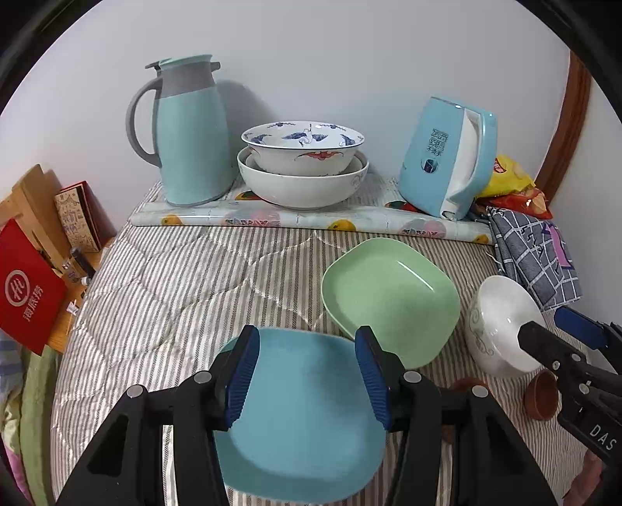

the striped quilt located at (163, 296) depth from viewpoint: 10 inches
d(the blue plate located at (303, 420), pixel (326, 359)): 2 inches
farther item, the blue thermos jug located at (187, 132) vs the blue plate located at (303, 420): the blue thermos jug
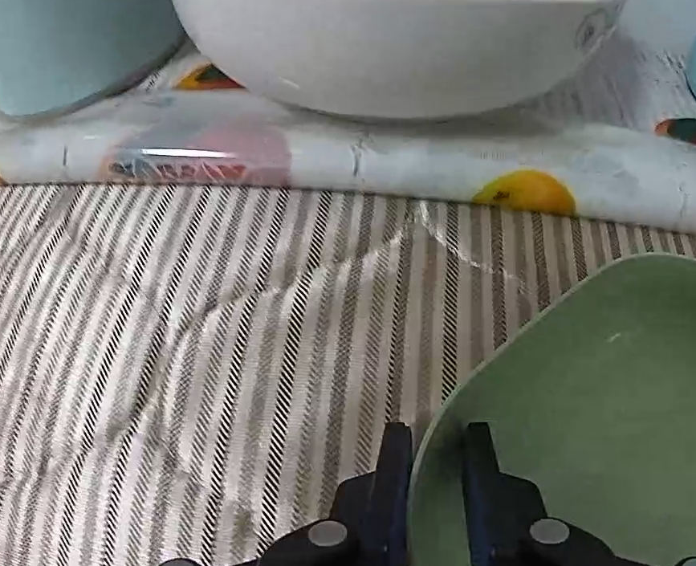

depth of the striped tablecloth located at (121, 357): 6 inches
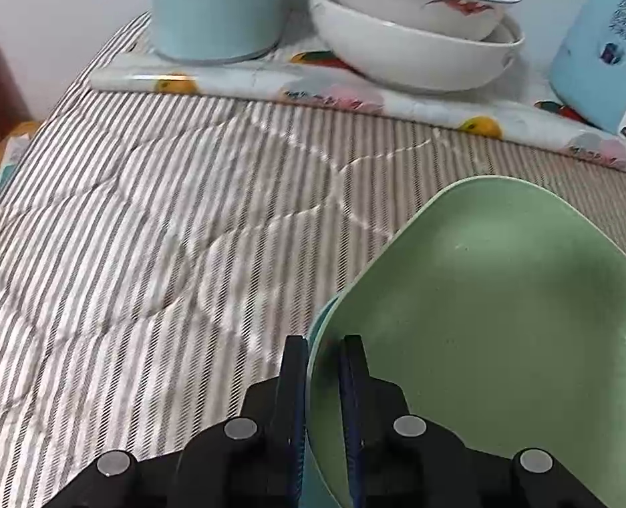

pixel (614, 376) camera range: 5 inches
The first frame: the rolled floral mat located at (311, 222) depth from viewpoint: 12 inches
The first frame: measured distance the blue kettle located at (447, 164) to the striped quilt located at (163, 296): 17 inches
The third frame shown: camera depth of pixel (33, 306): 8 inches
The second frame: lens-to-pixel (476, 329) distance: 6 inches
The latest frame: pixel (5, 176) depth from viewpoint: 16 inches
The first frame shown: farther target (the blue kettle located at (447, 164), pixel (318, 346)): the blue kettle located at (447, 164)
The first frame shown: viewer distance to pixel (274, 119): 15 inches
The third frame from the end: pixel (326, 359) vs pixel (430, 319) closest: pixel (326, 359)
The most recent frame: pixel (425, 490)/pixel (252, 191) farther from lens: pixel (252, 191)
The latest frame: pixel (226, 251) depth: 9 inches
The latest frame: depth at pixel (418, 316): 6 inches
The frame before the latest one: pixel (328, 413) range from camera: 5 inches
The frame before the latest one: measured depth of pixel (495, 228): 7 inches
